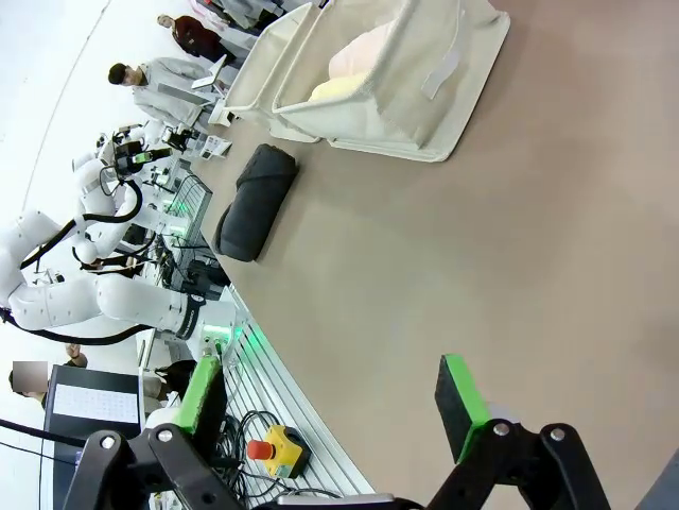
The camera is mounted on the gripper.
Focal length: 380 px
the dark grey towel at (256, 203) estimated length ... 211 millimeters
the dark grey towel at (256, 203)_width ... 82 millimeters
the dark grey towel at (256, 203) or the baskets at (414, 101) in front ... The baskets
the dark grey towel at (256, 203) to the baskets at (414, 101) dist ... 374 millimeters
